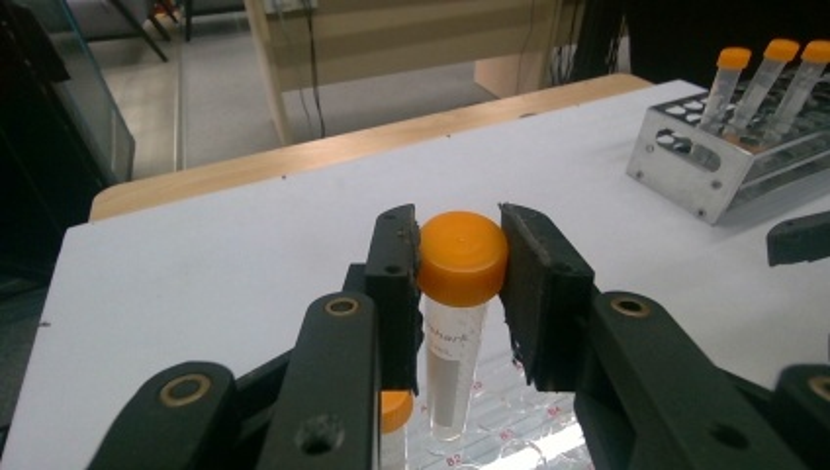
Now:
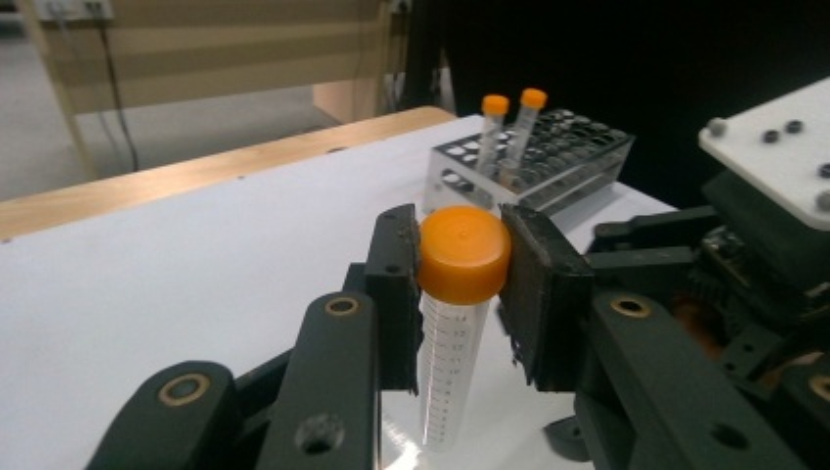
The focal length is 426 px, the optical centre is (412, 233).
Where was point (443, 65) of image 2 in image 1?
[622, 34]
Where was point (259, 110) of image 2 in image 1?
[423, 87]
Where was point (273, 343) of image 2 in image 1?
hidden
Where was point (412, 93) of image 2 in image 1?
[584, 65]
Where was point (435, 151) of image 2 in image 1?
[652, 111]
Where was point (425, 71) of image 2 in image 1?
[602, 41]
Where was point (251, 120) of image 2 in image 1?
[415, 97]
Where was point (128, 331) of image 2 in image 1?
hidden
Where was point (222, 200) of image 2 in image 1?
[435, 154]
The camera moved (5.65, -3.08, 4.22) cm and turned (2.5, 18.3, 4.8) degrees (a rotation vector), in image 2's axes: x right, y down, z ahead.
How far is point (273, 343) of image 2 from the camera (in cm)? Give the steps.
Match in image 1: hidden, so can't triangulate
Depth by eye ≈ 29.3 cm
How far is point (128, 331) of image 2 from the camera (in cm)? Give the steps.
Match in image 1: hidden, so can't triangulate
Depth by eye ≈ 28.6 cm
